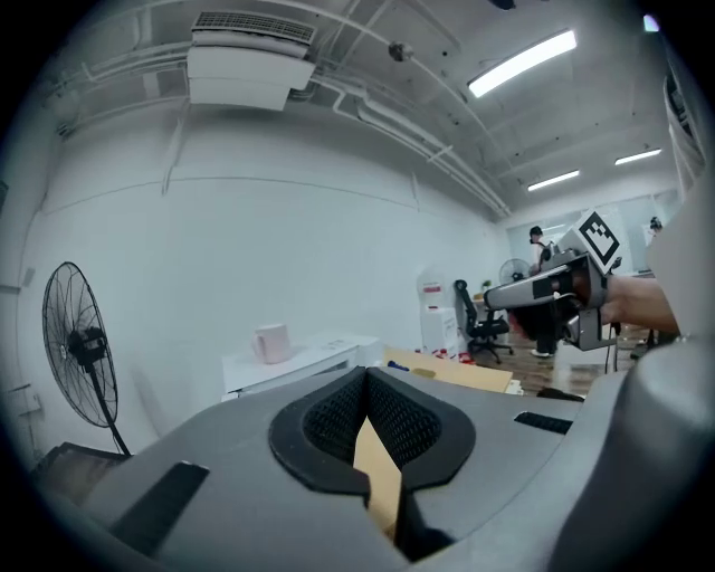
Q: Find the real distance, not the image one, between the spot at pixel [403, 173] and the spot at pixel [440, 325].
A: Best guess: 207 centimeters.
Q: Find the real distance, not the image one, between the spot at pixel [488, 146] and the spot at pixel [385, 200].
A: Best guess: 316 centimeters.
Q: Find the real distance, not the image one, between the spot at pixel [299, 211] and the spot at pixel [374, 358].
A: Best guess: 122 centimeters.
